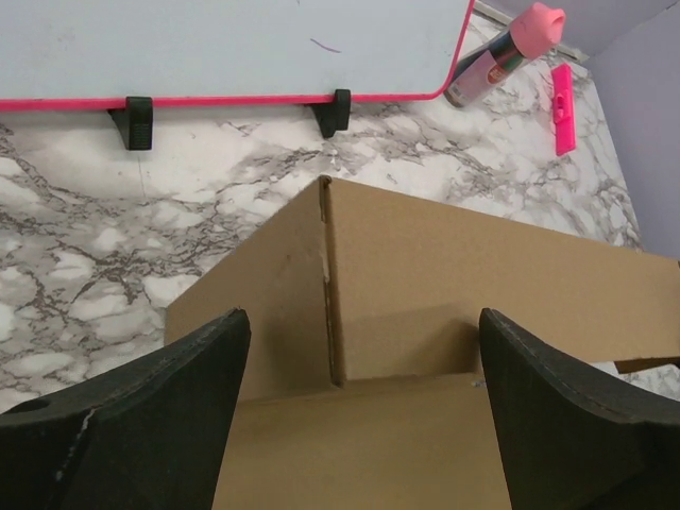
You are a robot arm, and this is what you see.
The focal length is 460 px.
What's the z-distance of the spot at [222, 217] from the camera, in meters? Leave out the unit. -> 0.315
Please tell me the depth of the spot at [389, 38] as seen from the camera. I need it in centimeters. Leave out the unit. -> 36.1
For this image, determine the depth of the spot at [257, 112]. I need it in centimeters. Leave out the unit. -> 35.3
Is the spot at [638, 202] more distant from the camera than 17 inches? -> yes
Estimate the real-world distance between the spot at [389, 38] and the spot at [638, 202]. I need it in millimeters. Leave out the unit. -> 603
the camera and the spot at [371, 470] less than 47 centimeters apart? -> yes
